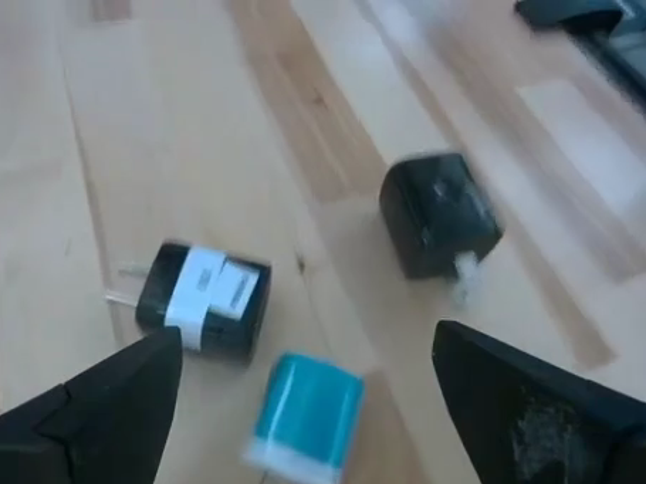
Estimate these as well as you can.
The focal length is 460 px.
(1) Turn the picture upside down. Is the black block at (438, 213) now to the left or right of the cyan plug?
Solution: left
(2) Suppose the black block at (438, 213) gets nudged to the left in the picture; would it end up more centred?
Solution: yes
